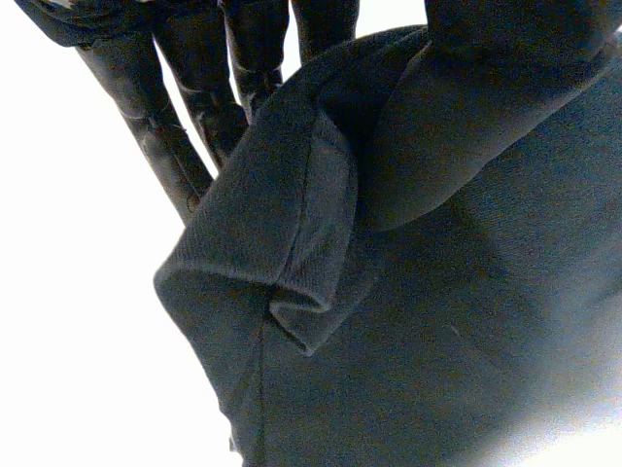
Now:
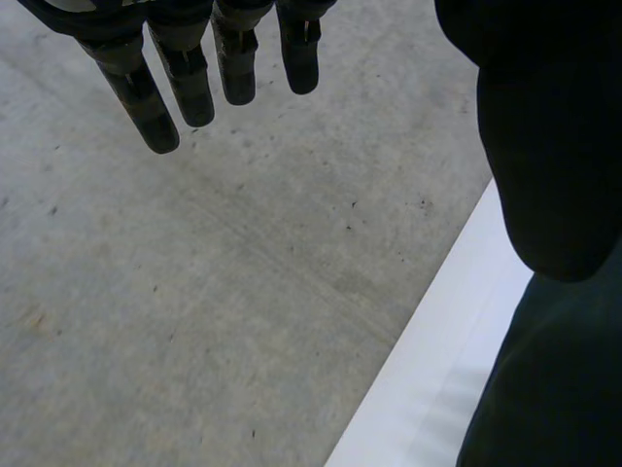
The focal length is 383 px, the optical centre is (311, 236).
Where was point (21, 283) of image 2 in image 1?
out of view
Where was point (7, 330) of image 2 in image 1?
out of view
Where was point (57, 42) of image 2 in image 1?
out of view
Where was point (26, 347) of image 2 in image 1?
out of view
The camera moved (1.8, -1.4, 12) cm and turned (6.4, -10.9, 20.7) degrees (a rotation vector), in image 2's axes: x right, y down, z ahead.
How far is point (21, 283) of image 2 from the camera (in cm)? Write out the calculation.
In image 1: out of view, so can't triangulate
Depth by eye: about 47.6 cm
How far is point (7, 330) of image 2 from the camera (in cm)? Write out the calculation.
In image 1: out of view, so can't triangulate
Depth by eye: about 46.1 cm
